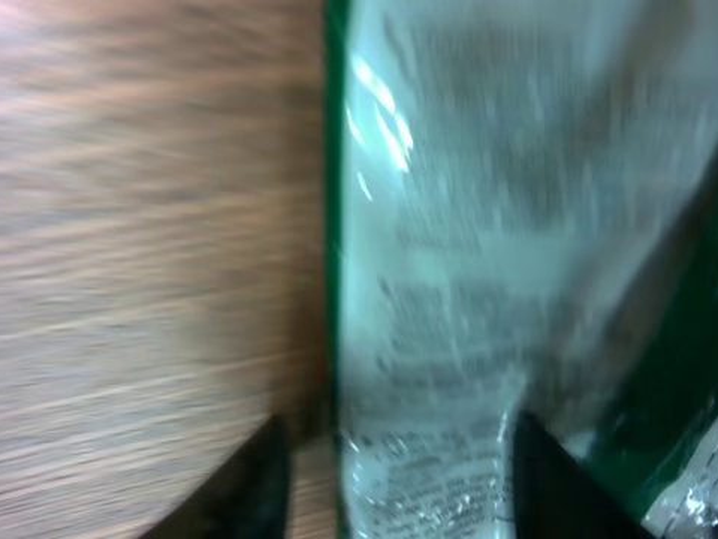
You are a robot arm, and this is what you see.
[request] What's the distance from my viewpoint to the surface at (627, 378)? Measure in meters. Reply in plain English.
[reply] The distance from the camera to the surface at (627, 378) is 0.105 meters.
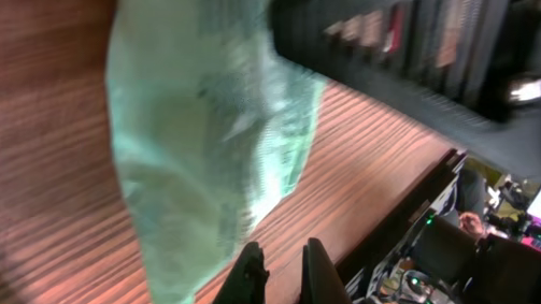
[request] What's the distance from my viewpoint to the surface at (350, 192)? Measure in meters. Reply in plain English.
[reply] The distance from the camera to the surface at (350, 192) is 0.278 meters.
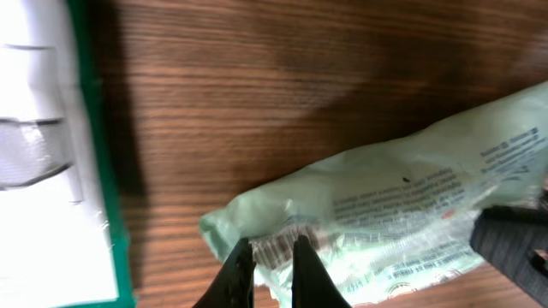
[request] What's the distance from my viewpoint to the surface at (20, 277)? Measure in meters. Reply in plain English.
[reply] The distance from the camera to the surface at (20, 277) is 0.084 meters.
